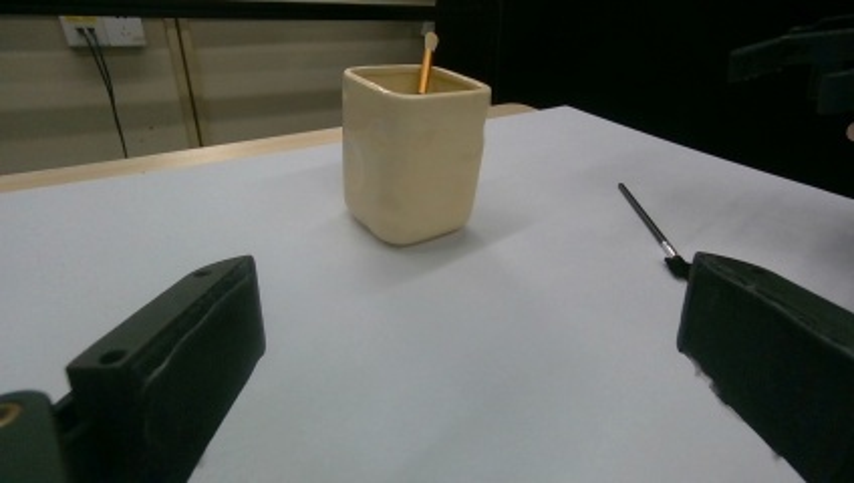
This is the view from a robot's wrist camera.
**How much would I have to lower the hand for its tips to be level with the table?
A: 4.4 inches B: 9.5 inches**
A

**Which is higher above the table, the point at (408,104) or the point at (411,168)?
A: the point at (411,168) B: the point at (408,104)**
B

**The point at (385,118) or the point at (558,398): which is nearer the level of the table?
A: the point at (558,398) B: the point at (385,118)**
A

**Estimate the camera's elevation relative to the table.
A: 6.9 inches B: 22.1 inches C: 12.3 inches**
A

